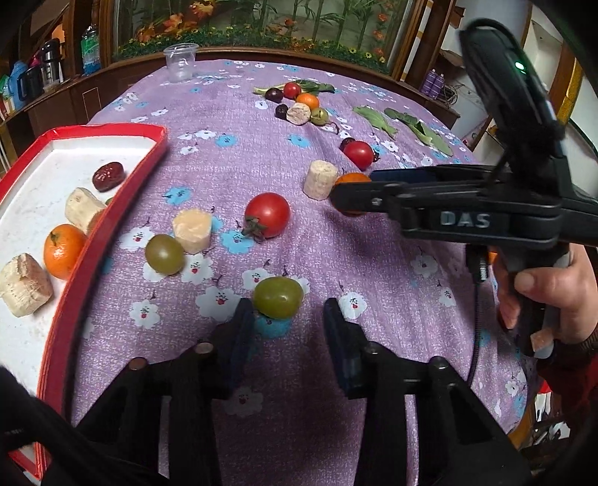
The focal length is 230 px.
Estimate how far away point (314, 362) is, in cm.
11.4
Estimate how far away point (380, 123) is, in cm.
33.8
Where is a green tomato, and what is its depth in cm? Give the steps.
Location: (278, 301)
Endpoints: (255, 286), (299, 307)
Apparent span = sqrt((299 - 255)**2 + (307 - 286)**2) = 49 px
True span ~ 2.6 cm
Depth = focal length * true span / apparent span = 230 * 2.6 / 49 = 12.2 cm
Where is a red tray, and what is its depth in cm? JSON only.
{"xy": [123, 198], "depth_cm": 12.9}
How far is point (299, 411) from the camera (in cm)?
9.6
